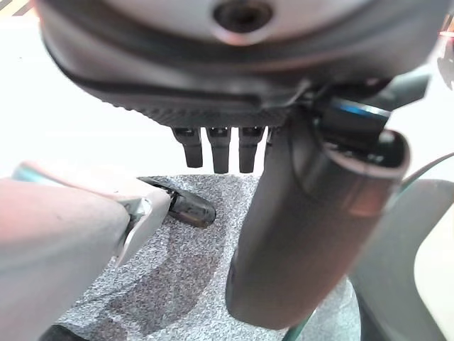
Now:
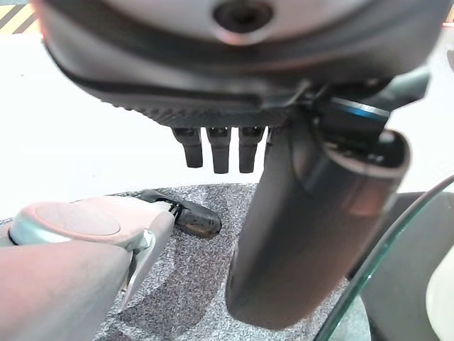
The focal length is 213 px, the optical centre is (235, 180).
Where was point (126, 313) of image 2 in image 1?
[117, 300]
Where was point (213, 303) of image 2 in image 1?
[206, 292]
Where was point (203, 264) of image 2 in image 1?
[197, 253]
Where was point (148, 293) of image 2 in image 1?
[140, 279]
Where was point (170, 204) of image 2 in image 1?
[166, 191]
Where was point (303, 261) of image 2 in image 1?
on the gripper
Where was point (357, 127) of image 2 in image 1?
on the gripper
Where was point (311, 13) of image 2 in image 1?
on the gripper
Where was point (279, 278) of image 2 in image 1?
on the gripper
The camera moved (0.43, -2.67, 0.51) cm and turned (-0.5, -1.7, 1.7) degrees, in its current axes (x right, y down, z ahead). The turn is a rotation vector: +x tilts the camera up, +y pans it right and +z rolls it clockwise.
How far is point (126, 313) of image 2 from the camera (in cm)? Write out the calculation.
Match in image 1: (117, 300)
Lens distortion: small
With the camera's turn undone = (117, 300) rotated by (0.5, 1.7, -1.7) degrees = (129, 299)
Disparity in y = 299 − 313 = -14 px
Pixels from centre = 299 − 180 = 119 px
Depth = (focal length × move down − pixels from centre × move ahead) ÷ disparity = (213 × (-2.67) − 119 × 0.51) ÷ (-14) = (-568.71 − 60.69) ÷ (-14) = -629.4 ÷ (-14) = 45.0 cm
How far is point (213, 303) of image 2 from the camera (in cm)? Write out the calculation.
Match in image 1: (206, 292)
Lens distortion: small
With the camera's turn undone = (206, 292) rotated by (0.5, 1.7, -1.7) degrees = (216, 290)
Disparity in y = 290 − 303 = -13 px
Pixels from centre = 290 − 180 = 110 px
Depth = (focal length × move down − pixels from centre × move ahead) ÷ disparity = (213 × (-2.67) − 110 × 0.51) ÷ (-13) = (-568.71 − 56.1) ÷ (-13) = -624.81 ÷ (-13) = 48.1 cm
